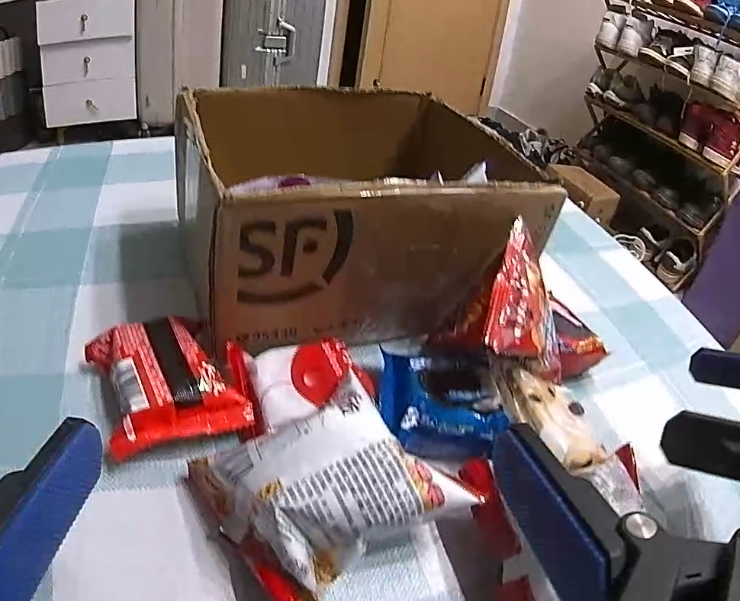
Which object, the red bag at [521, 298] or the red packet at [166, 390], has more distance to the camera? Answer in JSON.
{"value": "red bag"}
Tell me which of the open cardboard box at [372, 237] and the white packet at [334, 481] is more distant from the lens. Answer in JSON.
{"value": "open cardboard box"}
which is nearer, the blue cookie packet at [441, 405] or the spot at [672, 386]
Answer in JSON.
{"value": "blue cookie packet at [441, 405]"}
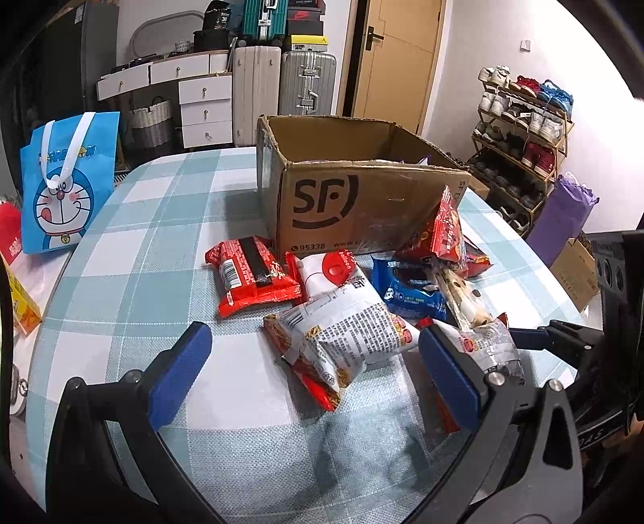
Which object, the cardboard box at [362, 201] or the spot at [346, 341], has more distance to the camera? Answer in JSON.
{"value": "cardboard box at [362, 201]"}
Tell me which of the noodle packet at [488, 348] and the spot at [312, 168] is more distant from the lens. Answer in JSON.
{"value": "spot at [312, 168]"}
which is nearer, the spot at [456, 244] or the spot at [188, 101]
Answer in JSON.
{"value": "spot at [456, 244]"}
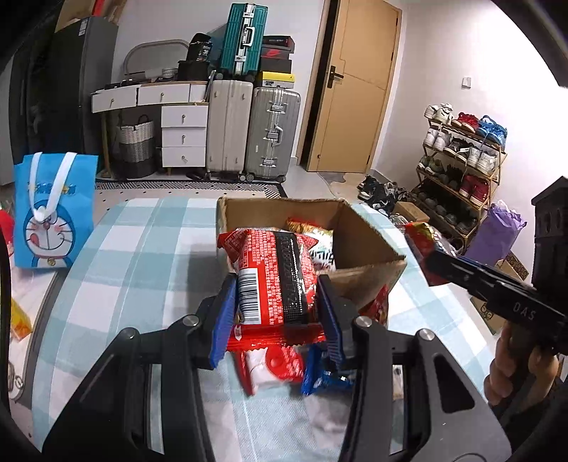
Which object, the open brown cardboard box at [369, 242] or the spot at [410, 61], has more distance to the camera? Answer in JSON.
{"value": "spot at [410, 61]"}
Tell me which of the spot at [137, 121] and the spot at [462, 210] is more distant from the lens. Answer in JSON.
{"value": "spot at [137, 121]"}
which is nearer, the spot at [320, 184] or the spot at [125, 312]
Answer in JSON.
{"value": "spot at [125, 312]"}
